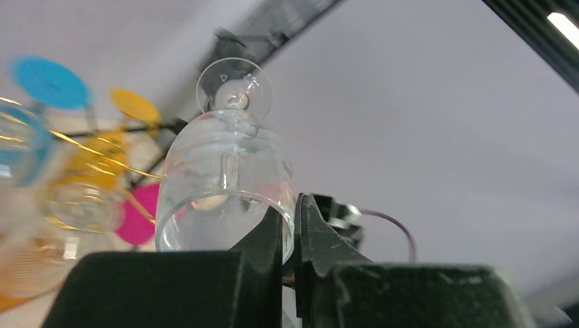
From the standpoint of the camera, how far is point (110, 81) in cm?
74.2

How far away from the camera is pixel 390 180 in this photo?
2.548ft

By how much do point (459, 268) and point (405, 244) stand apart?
2.679 feet

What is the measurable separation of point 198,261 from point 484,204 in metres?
0.813

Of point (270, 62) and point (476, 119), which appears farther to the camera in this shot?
point (270, 62)

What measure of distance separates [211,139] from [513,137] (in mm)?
745

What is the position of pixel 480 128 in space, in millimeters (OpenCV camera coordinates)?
(436, -84, 686)

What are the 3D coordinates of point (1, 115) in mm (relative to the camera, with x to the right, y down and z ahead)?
(-265, -44, 264)

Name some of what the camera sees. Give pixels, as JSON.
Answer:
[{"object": "wine glass", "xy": [225, 171]}]

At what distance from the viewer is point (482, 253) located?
27.84 inches

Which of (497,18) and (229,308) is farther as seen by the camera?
(497,18)

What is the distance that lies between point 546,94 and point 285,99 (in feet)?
2.054

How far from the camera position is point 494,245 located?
2.282 ft

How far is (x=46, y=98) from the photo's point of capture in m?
0.317

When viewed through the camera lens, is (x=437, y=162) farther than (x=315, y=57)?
No

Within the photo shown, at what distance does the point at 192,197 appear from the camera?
12.9 centimetres

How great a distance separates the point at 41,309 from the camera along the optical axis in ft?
1.557

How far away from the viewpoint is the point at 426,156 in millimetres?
738
